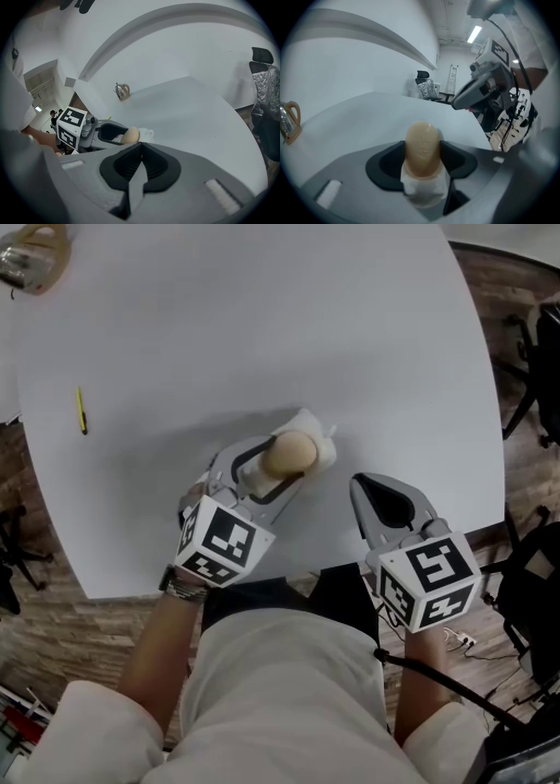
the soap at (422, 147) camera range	8 centimeters
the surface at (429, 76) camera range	273 centimeters
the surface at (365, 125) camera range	20 centimeters
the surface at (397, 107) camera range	36 centimeters
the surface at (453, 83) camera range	338 centimeters
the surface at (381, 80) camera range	73 centimeters
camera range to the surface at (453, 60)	299 centimeters
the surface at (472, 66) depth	13 centimeters
